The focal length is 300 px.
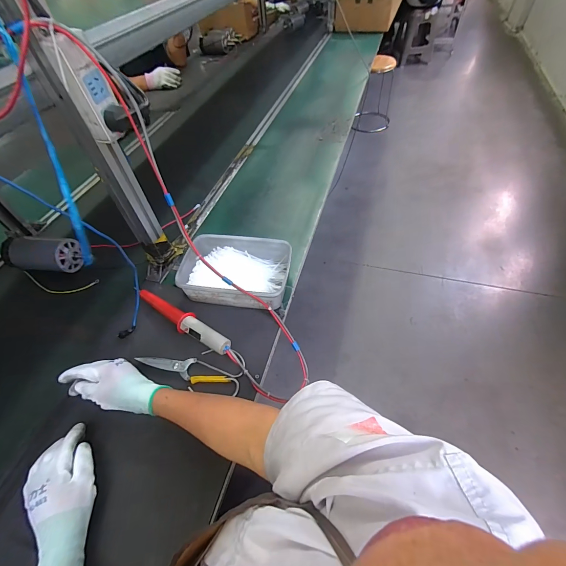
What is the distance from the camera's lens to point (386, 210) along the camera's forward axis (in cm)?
191.8

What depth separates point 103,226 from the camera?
3.037 feet

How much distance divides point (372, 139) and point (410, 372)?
193.3 centimetres

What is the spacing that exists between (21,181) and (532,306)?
81.61 inches

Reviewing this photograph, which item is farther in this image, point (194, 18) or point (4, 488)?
point (194, 18)

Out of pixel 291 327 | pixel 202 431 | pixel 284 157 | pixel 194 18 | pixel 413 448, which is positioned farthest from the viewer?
pixel 291 327

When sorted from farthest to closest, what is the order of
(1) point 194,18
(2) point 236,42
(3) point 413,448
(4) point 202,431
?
(2) point 236,42
(1) point 194,18
(4) point 202,431
(3) point 413,448

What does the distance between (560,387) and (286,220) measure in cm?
126.5

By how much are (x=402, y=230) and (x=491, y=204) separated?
2.224 feet

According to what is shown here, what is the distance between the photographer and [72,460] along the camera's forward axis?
434mm

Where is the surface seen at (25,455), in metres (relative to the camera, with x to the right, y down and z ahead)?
(-0.426, 0.286, 0.492)

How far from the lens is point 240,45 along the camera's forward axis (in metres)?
1.78

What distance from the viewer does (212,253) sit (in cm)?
68.9

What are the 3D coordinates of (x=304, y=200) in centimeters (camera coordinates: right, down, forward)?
(6.1, -23.3, 83.6)

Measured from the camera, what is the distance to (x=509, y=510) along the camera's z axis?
0.533ft

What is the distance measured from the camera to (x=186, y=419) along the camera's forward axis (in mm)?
449

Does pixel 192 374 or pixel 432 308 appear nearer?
pixel 192 374

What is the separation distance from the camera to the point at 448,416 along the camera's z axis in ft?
3.68

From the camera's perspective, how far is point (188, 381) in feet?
1.76

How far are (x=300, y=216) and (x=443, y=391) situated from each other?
947 millimetres

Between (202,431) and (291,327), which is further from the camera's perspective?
(291,327)

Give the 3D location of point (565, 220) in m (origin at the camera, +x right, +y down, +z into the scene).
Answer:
(1.723, -0.383, 1.813)

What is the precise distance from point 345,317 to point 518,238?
3.825 feet
